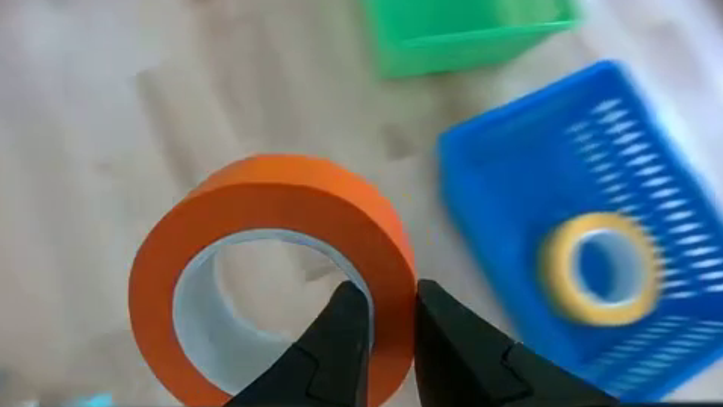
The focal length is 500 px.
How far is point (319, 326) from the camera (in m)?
0.082
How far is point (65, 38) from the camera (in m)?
0.288
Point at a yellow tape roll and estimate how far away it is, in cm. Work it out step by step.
Location: (617, 309)
Edge pixels: (543, 270), (658, 270)
Size in pixels = 658 - 543 = 115 px
Actual size ≈ 6.0 cm
Depth = focal length × actual size / size in pixels = 500 × 6.0 / 115 = 26.1 cm
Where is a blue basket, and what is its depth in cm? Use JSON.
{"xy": [563, 156], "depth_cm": 30.1}
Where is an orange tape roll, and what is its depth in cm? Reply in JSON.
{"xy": [288, 197], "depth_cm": 10.6}
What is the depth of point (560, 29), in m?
0.268
